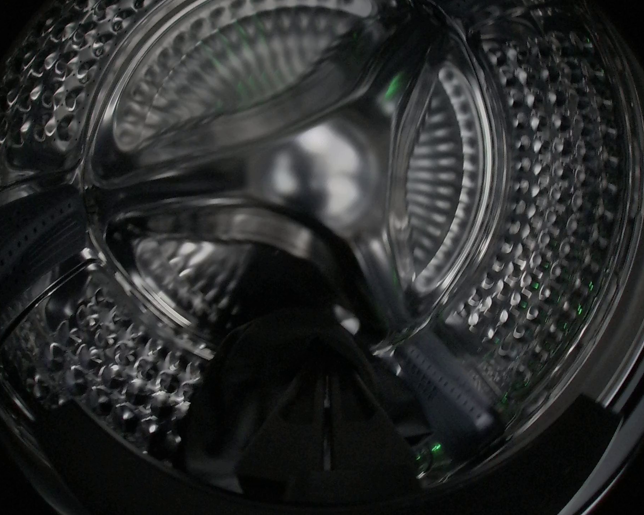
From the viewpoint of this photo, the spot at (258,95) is 104 millimeters away.
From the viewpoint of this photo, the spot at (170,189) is 122 millimeters away.
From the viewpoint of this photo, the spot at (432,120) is 144 millimeters away.
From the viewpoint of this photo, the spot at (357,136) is 124 millimeters away.
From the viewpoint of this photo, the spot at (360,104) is 113 millimeters away.
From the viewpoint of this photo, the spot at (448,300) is 235 millimeters away.
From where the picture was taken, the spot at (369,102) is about 113 millimeters away.
